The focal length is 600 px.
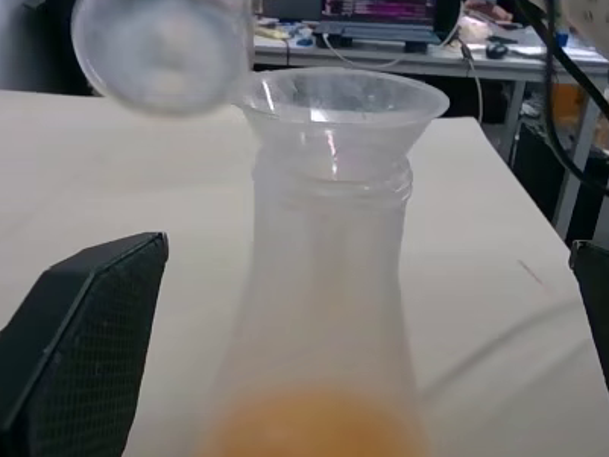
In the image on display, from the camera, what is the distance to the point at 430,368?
0.286m

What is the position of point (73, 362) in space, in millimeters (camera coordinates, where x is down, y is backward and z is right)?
(15, -66, -25)

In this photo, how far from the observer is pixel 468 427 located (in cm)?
25.0

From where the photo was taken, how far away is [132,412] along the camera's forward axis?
0.085 meters

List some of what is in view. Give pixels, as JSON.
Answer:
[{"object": "clear funnel", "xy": [343, 111]}]

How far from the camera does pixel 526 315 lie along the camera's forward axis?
333 millimetres

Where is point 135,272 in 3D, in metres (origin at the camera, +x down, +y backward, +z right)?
(0.006, -0.087, -0.024)

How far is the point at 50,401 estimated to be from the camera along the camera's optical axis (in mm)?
62

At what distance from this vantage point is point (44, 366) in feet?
0.202

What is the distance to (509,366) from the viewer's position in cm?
29.1

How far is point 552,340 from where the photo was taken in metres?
0.313
